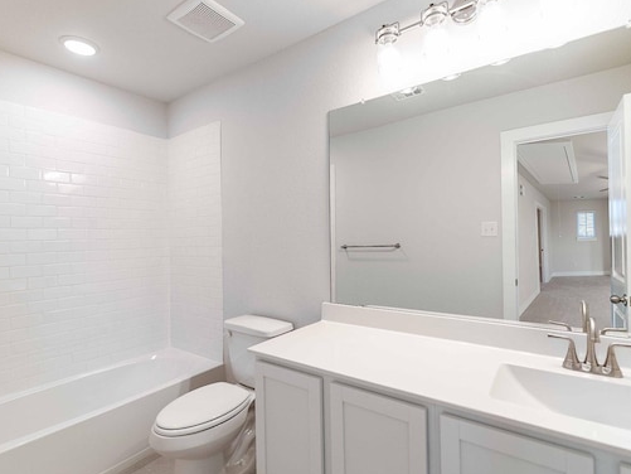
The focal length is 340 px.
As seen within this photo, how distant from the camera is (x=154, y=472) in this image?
1.95 meters

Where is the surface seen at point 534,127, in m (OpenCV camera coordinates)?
(0.88, -0.44, 1.31)

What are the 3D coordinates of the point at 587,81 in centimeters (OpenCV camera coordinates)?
(99, -57, 118)

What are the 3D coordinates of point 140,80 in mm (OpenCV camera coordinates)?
(-1248, -1124, 2451)

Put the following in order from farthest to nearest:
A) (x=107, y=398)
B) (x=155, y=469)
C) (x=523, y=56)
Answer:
(x=107, y=398), (x=155, y=469), (x=523, y=56)

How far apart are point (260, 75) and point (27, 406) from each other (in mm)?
2465

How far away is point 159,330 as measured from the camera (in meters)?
2.79

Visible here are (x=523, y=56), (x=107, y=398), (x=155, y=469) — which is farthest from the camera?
(x=107, y=398)

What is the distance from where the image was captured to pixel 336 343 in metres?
1.45

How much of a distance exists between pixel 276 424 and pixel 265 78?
1941 mm

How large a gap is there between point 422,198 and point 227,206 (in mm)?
1401

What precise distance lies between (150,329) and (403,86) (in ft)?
8.36

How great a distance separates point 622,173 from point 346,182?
1.14m

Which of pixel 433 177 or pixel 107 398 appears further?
pixel 107 398

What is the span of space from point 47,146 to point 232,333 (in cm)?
171

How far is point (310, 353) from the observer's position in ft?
4.34

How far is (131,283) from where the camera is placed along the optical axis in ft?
8.67

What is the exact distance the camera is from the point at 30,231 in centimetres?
217

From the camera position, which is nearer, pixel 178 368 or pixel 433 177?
pixel 433 177

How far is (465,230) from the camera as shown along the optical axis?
1.48 metres

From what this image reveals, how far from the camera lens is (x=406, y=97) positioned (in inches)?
62.6

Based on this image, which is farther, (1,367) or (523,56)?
(1,367)

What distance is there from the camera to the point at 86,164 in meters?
2.43
